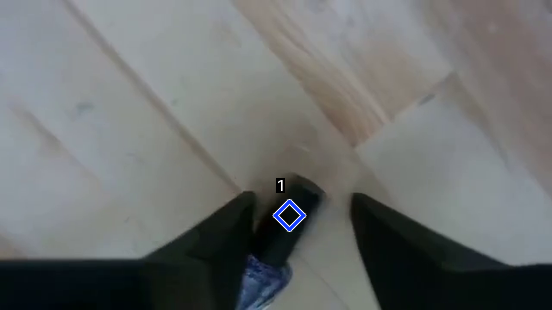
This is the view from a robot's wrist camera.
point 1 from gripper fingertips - 15 millimeters
